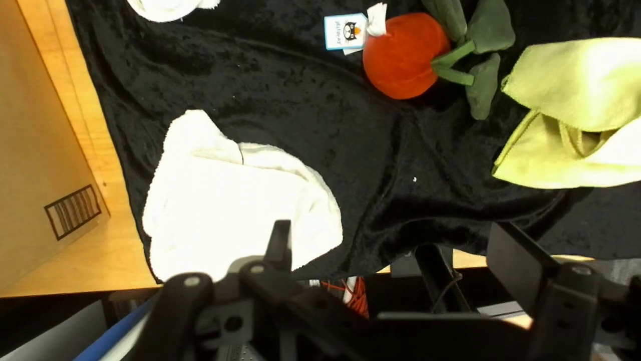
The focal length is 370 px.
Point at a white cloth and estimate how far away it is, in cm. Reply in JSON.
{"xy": [230, 186], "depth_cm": 37.4}
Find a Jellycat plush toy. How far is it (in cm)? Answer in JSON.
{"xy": [408, 56], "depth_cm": 32.3}
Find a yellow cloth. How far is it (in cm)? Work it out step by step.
Position in the image: (573, 147)
Endpoints: (566, 42), (566, 187)
Size in the image = 187 - 42 = 145 px
Real size: about 14.8 cm
Distance = focal length * real size / size in the image = 370 * 14.8 / 145 = 37.8 cm
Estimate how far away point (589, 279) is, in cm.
11.0
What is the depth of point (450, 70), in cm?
32.7
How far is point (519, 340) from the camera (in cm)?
8.4
